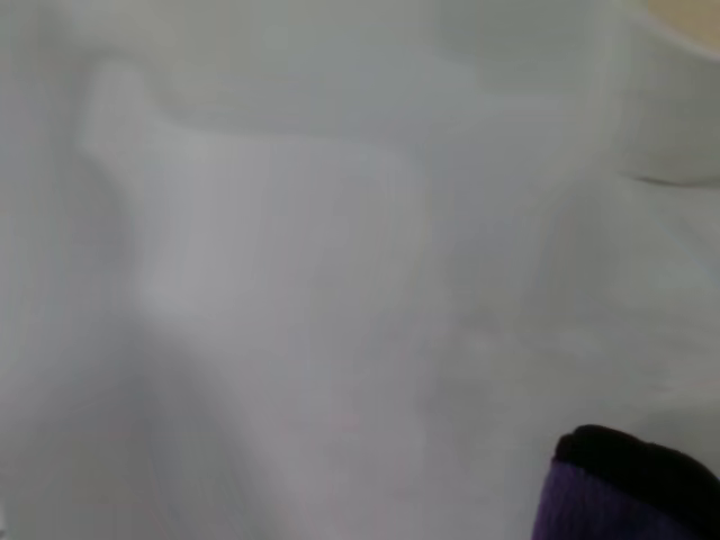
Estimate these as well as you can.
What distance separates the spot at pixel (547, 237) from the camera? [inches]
Roughly 11.1 inches
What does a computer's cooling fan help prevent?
Overheating
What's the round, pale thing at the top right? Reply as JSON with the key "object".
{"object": "cup or similar container"}
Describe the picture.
A blurry view of a mostly empty pale grey surface, with part of a whitish round container at the top right and something black and purple at the bottom right.
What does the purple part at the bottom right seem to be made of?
Fabric, by the look of it
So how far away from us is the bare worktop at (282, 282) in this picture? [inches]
Roughly 11.8 inches
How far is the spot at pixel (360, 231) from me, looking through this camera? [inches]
Roughly 11.7 inches
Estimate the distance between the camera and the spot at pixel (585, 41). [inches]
Roughly 12.0 inches
